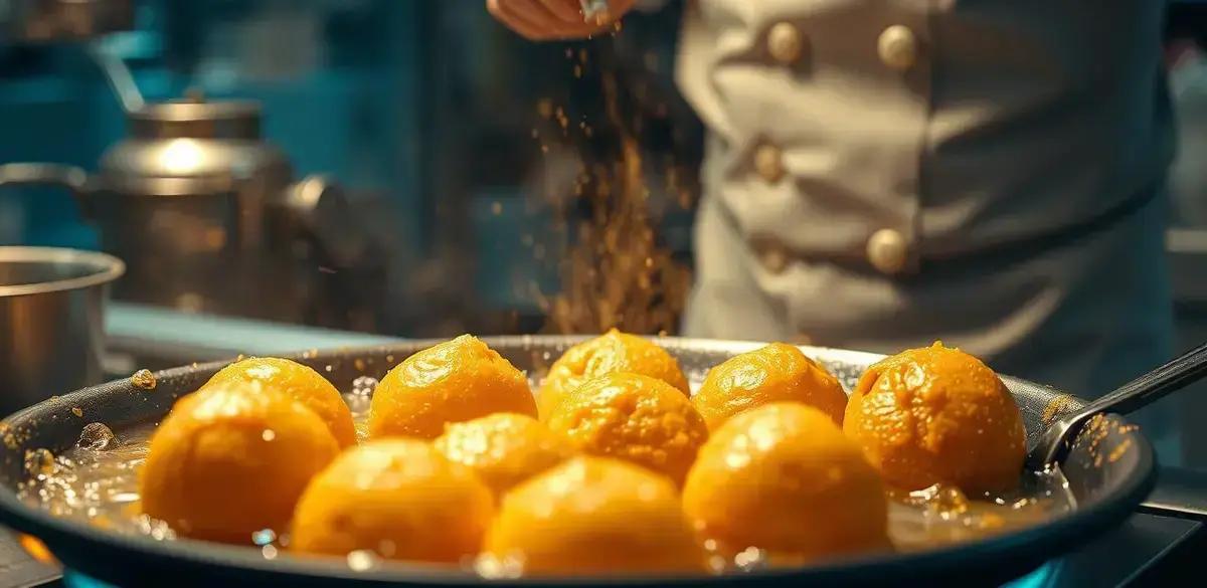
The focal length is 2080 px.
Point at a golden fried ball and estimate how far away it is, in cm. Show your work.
Position in the image: (593, 522)
Endpoints: (495, 520), (688, 527)
Size in the image = √((688 - 495)² + (527 - 520)²) = 193 px
True size ≈ 5.6 cm
Distance = focal length × true size / size in the image = 2080 × 5.6 / 193 = 60.4 cm
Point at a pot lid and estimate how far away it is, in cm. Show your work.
Position in the image: (197, 120)
Endpoints: (129, 121), (260, 119)
Size in the image = √((260 - 129)² + (121 - 119)²) = 131 px
True size ≈ 7.6 cm
Distance = focal length × true size / size in the image = 2080 × 7.6 / 131 = 120.7 cm
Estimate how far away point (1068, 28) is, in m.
0.991
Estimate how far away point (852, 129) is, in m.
1.017
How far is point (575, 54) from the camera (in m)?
1.698
